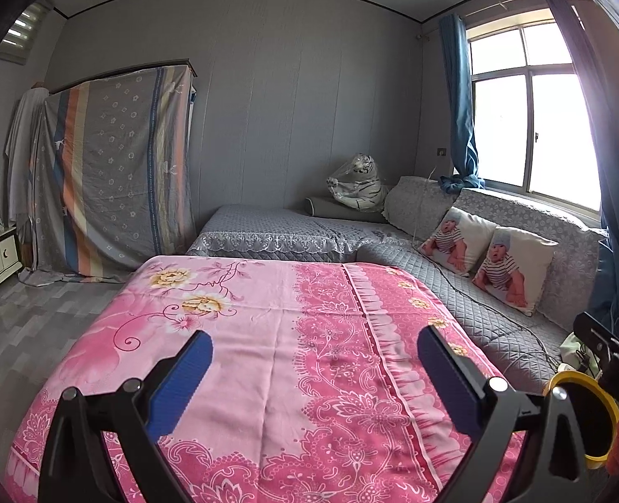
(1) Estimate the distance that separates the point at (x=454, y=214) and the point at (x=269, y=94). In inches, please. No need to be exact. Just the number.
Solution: 72
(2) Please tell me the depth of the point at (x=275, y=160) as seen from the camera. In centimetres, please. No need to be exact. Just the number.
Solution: 221
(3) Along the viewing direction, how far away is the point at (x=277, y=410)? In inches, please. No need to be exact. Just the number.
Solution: 10
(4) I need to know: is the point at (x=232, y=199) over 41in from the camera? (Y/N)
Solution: Y
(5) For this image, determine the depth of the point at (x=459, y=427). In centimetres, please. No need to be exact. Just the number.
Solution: 6
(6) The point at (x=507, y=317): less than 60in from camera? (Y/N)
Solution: Y
